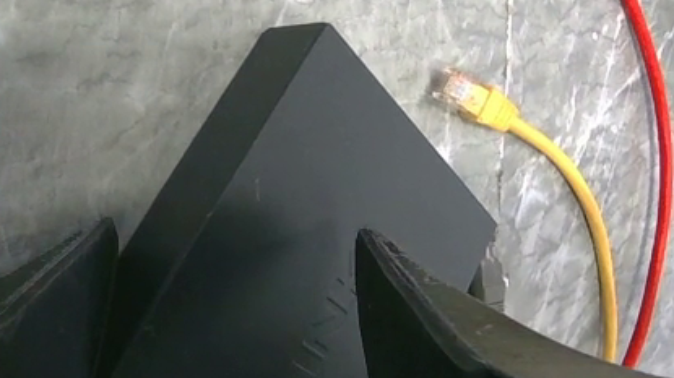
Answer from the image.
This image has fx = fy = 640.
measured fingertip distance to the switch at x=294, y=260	1.7 cm.
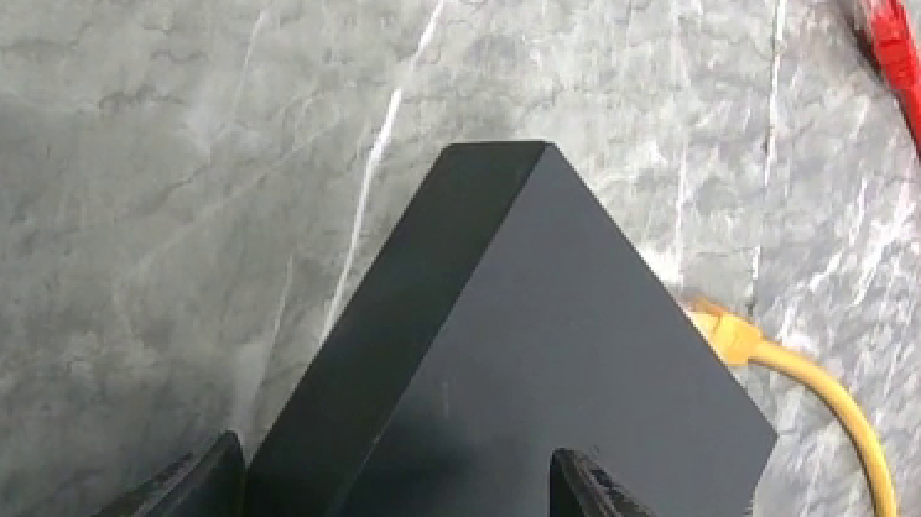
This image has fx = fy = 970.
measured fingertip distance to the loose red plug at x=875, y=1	19.6 cm.
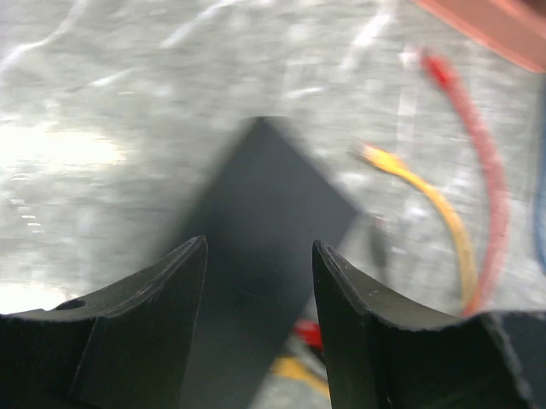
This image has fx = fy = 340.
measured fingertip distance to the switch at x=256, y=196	5.1 cm.
